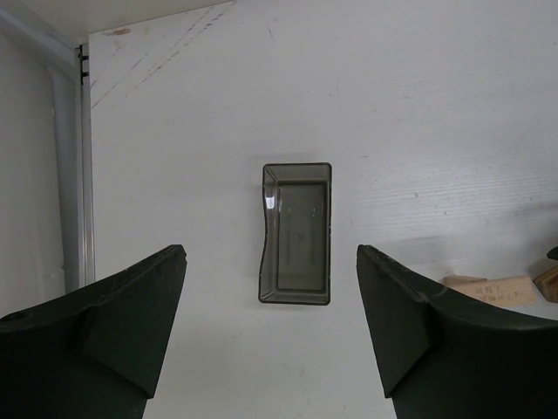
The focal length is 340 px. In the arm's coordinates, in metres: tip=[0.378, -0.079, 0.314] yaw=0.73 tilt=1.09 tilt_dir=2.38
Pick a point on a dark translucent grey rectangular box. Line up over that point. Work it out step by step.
Dark translucent grey rectangular box: pixel (297, 189)
Going straight down, the gripper lands at: (312, 270)
Gap right in the image ~ -0.016 m
Gap up in the image ~ 0.105 m
Image right, in the arm's axes = (cos(yaw), sin(yaw)) = (cos(0.73), sin(0.73)) = (0.745, 0.667)
Image up, in the arm's axes = (-sin(yaw), cos(yaw)) = (-0.667, 0.745)
Move = gap right * image right + gap up * image up = -0.016 * (0.745, 0.667) + 0.105 * (-0.667, 0.745) = (-0.082, 0.068) m
New position = tip + move = (0.378, -0.079) + (-0.082, 0.068) = (0.296, -0.011) m
Distance to move = sqrt((-0.082)**2 + 0.068**2) = 0.107 m
Already lined up (within 0.02 m)? 0.107 >= 0.02, so no
